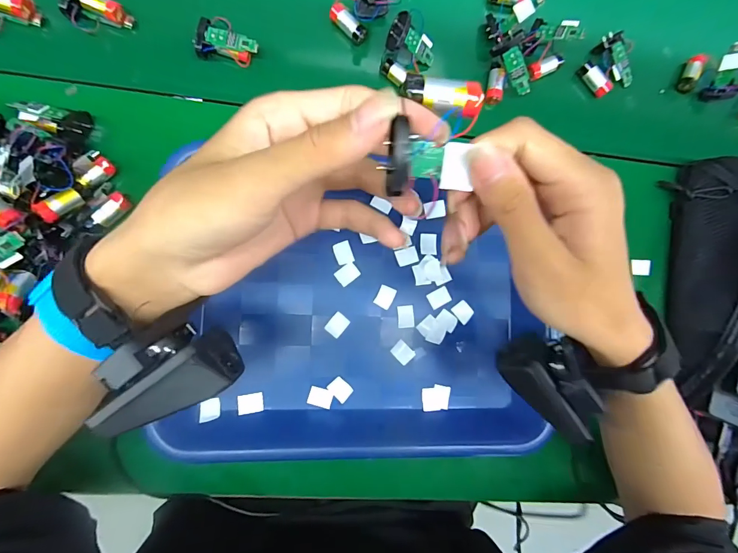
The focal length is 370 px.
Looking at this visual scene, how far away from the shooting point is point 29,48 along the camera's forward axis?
33.5 centimetres

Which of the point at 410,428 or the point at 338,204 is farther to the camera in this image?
the point at 410,428

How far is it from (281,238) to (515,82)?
0.292m

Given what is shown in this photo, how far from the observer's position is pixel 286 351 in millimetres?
330

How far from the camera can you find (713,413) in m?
0.323

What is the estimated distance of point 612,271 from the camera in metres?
0.169

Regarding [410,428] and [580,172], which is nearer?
[580,172]

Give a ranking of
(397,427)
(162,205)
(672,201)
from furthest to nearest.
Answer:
(672,201)
(397,427)
(162,205)

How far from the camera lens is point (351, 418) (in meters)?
0.328

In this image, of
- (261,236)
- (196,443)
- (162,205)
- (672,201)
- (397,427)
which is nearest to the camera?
(162,205)

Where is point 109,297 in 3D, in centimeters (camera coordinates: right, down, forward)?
(-11.8, 0.9, 17.0)

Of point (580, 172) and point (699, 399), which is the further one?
point (699, 399)

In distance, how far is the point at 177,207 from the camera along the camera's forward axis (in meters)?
0.149

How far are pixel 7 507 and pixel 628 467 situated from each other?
0.410 meters

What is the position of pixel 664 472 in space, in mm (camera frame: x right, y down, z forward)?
(205, 136, 253)

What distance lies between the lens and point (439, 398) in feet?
1.109

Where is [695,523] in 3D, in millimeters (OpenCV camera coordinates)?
(231, 175, 257)

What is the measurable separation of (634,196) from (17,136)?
560 millimetres

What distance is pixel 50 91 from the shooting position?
322mm

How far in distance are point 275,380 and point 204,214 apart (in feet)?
0.705

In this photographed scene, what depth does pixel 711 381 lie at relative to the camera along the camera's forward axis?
1.066 feet

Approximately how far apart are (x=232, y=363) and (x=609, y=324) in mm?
185

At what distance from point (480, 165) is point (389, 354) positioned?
21.5cm
